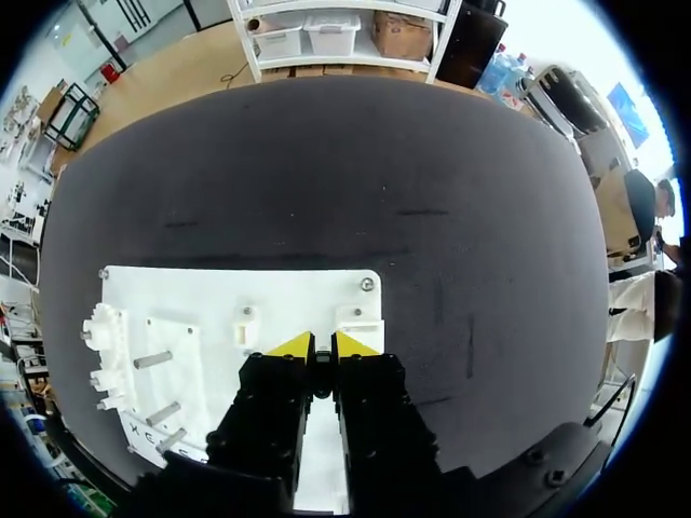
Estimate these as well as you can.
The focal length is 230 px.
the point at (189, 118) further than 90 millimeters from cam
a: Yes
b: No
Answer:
a
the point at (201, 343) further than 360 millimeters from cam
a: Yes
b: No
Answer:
b
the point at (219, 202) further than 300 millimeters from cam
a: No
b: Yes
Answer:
a
